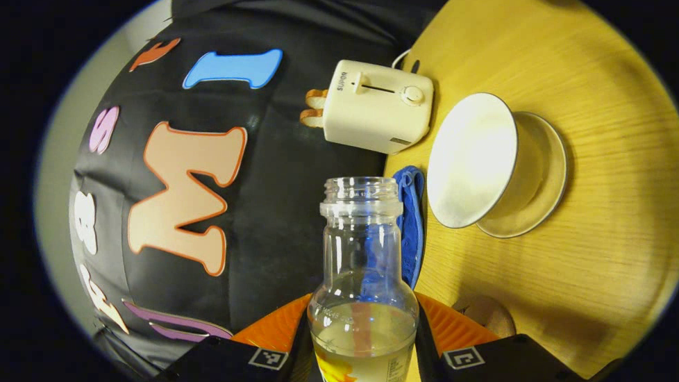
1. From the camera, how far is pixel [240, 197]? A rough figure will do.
17 inches
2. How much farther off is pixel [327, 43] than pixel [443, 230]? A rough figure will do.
9 inches
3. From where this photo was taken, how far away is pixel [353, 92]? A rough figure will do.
10 inches
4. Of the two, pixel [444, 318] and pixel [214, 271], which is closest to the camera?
Pixel [444, 318]
